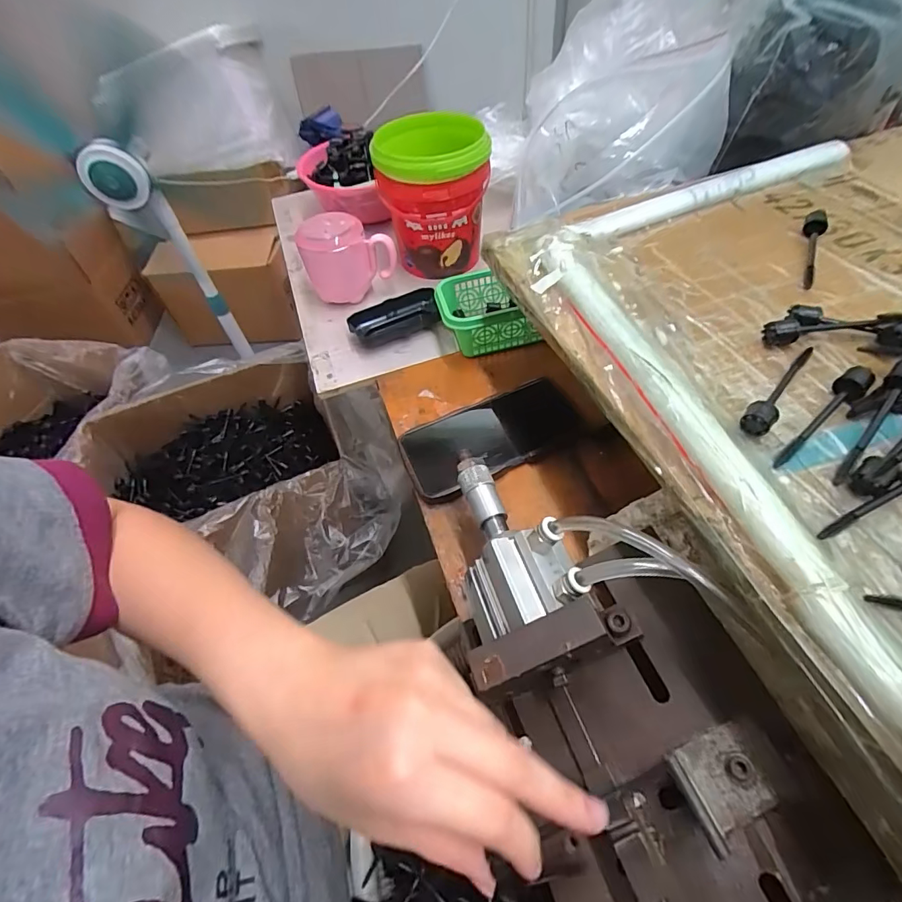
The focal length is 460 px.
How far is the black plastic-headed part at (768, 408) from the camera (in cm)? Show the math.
Opposite edges: (813, 349), (745, 434)
True size ≈ 6.3 cm
Size in the image = √((813 - 745)² + (434 - 349)²) = 109 px
Distance from the camera = focal length × true size / size in the image = 460 × 6.3 / 109 = 26.6 cm
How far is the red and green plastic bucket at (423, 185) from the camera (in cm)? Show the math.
Opposite edges: (429, 112), (429, 280)
True size ≈ 21.1 cm
Size in the image = 280 - 112 = 168 px
Distance from the camera = focal length × true size / size in the image = 460 × 21.1 / 168 = 57.8 cm
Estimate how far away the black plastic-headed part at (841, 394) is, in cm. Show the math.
Opposite edges: (773, 461), (874, 373)
True size ≈ 7.3 cm
Size in the image = √((874 - 773)² + (461 - 373)²) = 134 px
Distance from the camera = focal length × true size / size in the image = 460 × 7.3 / 134 = 25.1 cm
